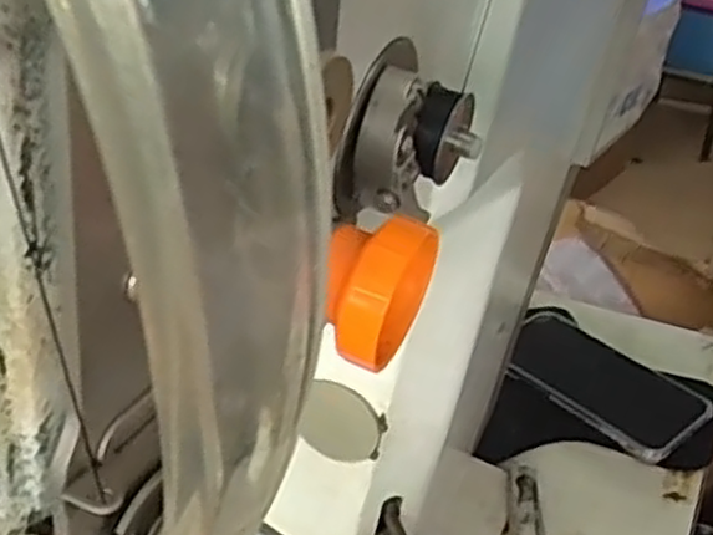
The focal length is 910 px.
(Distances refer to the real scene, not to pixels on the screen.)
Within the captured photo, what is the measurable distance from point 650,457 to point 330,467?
27.6 centimetres

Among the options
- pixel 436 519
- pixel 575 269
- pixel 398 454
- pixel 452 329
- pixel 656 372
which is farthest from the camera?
pixel 575 269

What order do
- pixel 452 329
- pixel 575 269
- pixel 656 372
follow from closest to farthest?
pixel 452 329 < pixel 656 372 < pixel 575 269

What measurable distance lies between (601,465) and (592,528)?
0.206 feet

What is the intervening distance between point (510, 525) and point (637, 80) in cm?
28.2

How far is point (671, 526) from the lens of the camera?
0.567 meters

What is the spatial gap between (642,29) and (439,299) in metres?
0.179

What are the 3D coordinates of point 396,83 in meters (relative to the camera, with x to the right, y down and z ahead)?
(0.009, -0.038, 0.195)

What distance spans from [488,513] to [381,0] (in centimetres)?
39.8

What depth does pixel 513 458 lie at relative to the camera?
61.4 centimetres

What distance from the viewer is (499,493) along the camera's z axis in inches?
23.24

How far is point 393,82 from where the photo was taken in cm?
19.5

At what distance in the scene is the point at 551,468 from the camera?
60.8 centimetres

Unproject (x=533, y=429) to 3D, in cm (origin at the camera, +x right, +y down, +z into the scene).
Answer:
(12.7, 11.6, 63.3)

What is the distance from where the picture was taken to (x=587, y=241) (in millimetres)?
1321

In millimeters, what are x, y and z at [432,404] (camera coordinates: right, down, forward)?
(36, 65, 421)

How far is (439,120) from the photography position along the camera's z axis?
0.202 m

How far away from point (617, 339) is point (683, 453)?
0.415ft

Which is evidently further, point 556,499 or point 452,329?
point 556,499

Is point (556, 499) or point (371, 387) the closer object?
point (371, 387)

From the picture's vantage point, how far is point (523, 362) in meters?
0.677

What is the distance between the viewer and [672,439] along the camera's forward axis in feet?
2.029
